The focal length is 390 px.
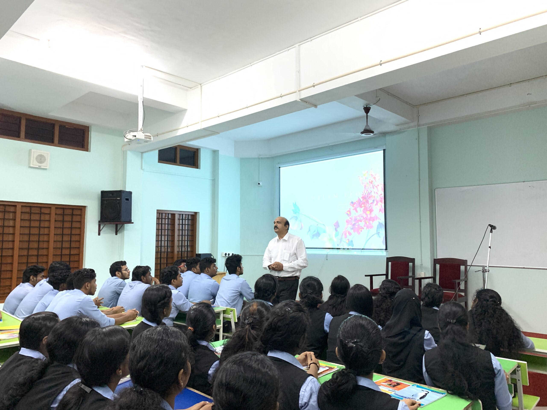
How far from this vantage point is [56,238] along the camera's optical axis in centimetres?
634

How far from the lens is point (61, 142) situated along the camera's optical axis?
6469 millimetres

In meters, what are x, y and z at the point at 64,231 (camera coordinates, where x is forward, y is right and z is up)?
(6.42, -3.42, -0.44)

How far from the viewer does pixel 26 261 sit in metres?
6.05

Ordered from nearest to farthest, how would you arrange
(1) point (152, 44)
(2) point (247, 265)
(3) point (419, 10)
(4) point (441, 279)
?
(3) point (419, 10) → (1) point (152, 44) → (4) point (441, 279) → (2) point (247, 265)

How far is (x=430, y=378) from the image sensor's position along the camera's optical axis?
2.18m

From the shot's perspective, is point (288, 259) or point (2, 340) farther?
point (288, 259)

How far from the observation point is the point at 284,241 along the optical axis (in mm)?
4695

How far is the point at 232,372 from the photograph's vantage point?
3.70ft

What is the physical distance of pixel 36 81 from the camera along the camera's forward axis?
16.0 ft

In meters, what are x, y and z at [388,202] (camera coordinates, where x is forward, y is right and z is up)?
(6.83, 2.01, 0.05)

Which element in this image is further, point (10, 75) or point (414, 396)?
point (10, 75)

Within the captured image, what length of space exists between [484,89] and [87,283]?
5903 mm

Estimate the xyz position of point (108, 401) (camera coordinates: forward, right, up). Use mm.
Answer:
(1393, -586, -700)

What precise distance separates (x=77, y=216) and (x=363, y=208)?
5.04 metres

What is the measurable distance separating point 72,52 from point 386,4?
143 inches

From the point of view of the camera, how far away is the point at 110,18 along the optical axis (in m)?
4.03

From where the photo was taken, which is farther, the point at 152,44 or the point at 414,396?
the point at 152,44

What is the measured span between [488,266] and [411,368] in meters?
3.96

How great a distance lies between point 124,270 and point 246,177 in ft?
15.0

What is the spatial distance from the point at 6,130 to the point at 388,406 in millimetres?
6578

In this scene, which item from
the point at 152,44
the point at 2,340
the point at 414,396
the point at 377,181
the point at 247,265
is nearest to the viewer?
the point at 414,396

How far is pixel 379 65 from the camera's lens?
3793 millimetres
